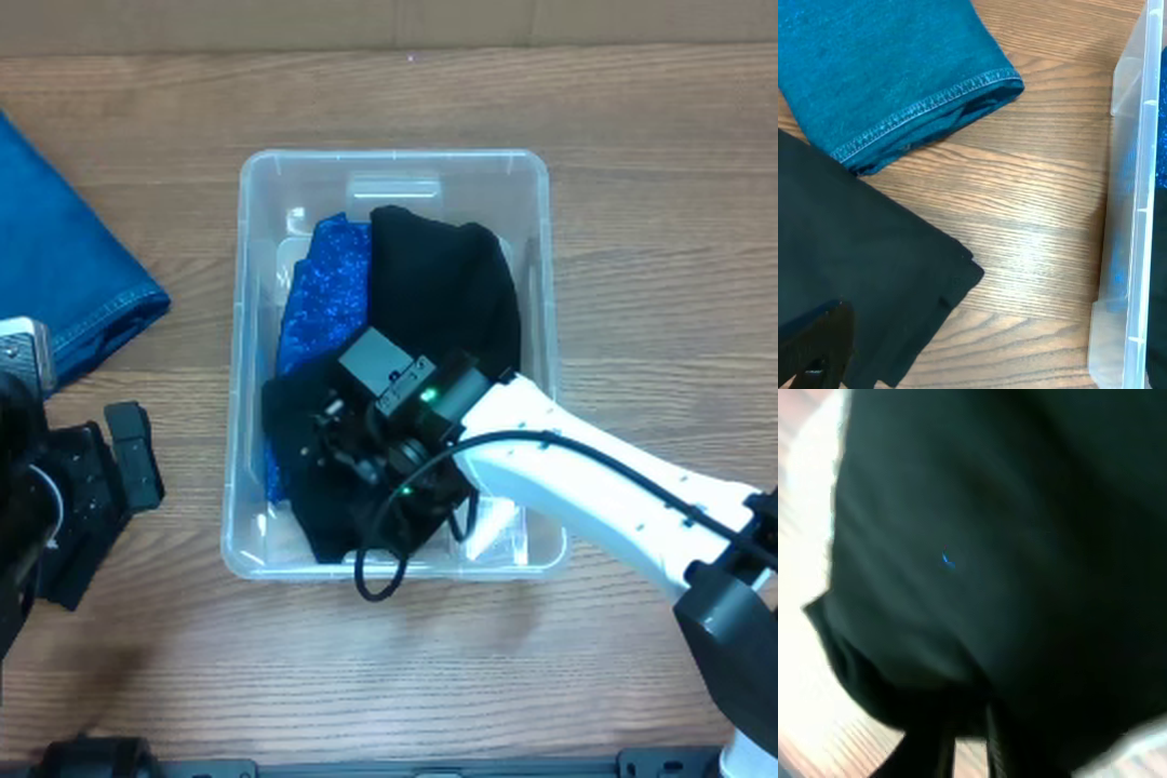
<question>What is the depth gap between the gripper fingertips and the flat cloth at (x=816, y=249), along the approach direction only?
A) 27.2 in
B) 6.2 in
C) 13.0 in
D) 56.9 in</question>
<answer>B) 6.2 in</answer>
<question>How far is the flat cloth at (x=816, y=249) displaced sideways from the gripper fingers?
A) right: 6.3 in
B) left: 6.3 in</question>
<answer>B) left: 6.3 in</answer>
